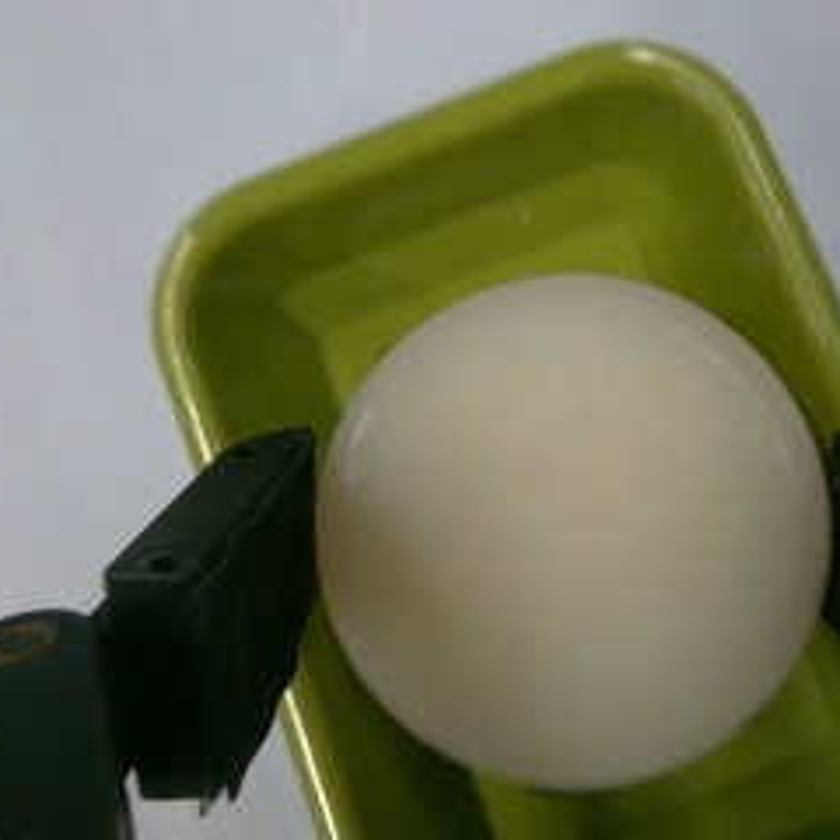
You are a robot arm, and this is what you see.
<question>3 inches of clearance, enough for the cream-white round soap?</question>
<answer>Yes.</answer>
